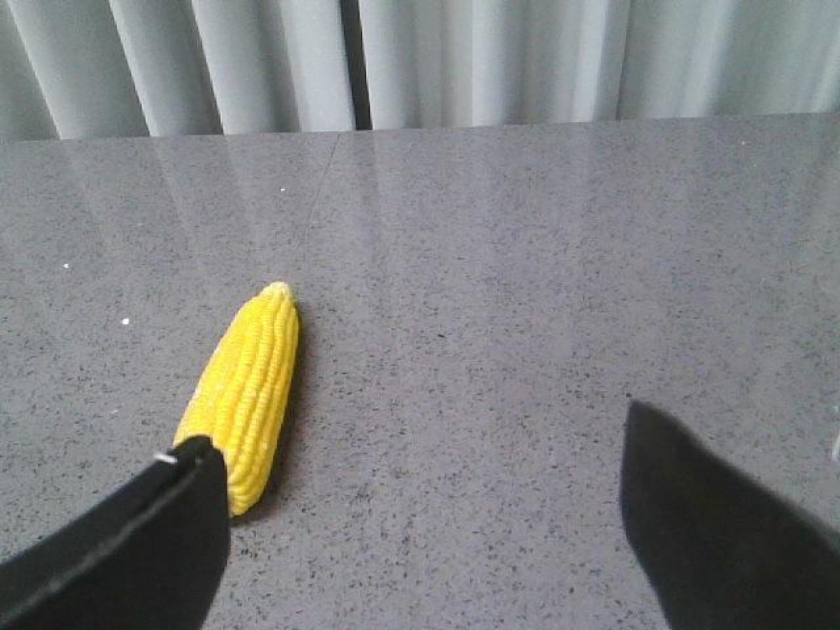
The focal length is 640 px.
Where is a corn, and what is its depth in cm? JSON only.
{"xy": [238, 406], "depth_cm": 33.7}
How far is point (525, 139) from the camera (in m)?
0.694
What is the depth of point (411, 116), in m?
0.733
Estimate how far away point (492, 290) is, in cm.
48.1
